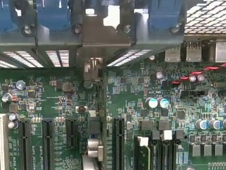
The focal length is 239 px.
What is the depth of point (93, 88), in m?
0.205
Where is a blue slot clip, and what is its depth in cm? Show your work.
Pixel: (54, 13)
Edges: (37, 13), (70, 11)
Span in pixels = √((70 − 37)² + (13 − 11)²) = 33 px
Actual span ≈ 1.1 cm
Depth = focal length × actual span ÷ span in pixels = 239 × 1.1 ÷ 33 = 8.0 cm
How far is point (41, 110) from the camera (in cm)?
20.4
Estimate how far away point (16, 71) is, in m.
0.201
